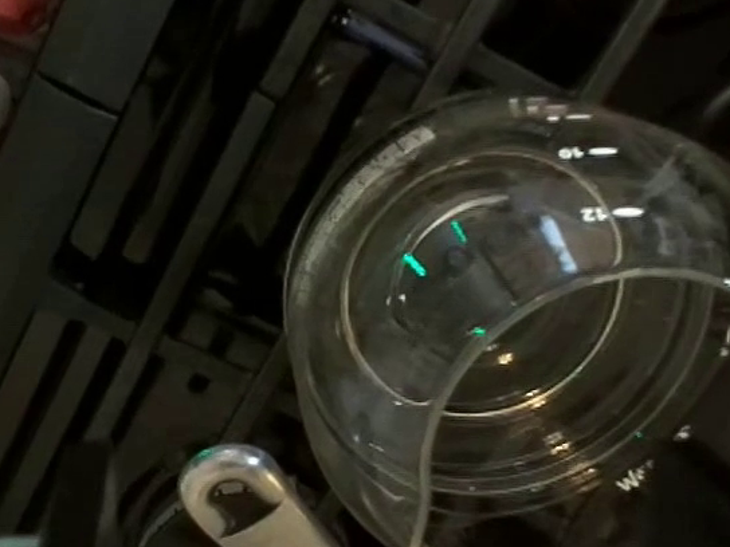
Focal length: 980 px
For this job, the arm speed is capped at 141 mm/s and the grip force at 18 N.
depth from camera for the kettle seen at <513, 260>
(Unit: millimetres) 283
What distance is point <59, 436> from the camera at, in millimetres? 396
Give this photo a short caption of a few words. Clear round vessel on dark slats
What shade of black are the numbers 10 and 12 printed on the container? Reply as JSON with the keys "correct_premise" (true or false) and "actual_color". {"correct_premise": false, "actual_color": "white"}
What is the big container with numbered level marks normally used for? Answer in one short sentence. It is normally used for holding and pouring liquids.
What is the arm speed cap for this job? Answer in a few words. 141 mm/s
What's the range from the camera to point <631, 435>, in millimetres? 378
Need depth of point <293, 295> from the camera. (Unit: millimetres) 333
